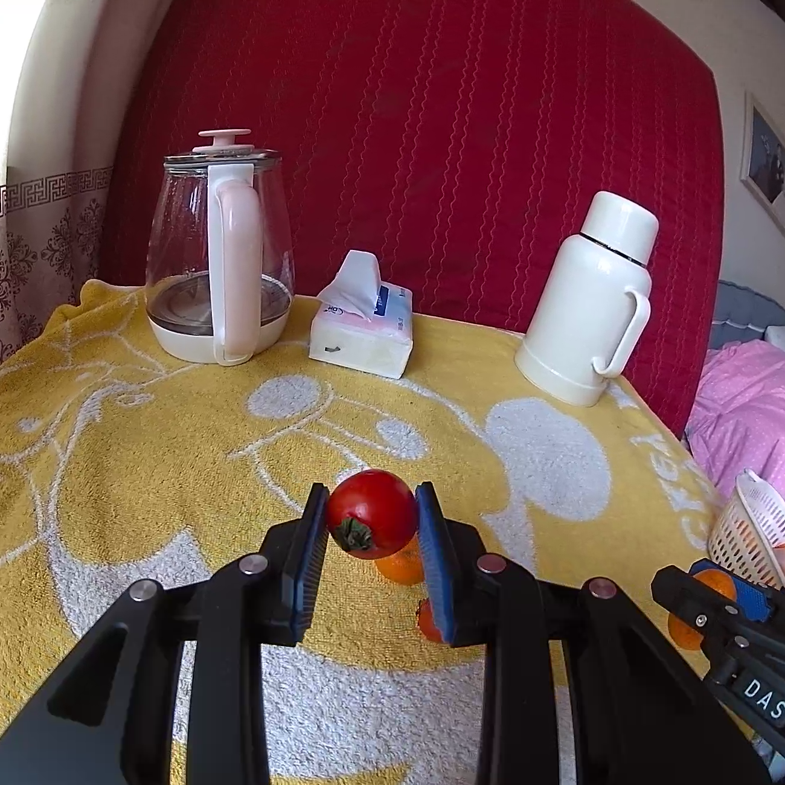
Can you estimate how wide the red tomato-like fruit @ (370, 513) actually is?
1.1 inches.
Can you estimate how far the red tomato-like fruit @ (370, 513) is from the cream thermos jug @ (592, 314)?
13.9 inches.
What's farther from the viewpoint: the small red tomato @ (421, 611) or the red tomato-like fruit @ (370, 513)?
The small red tomato.
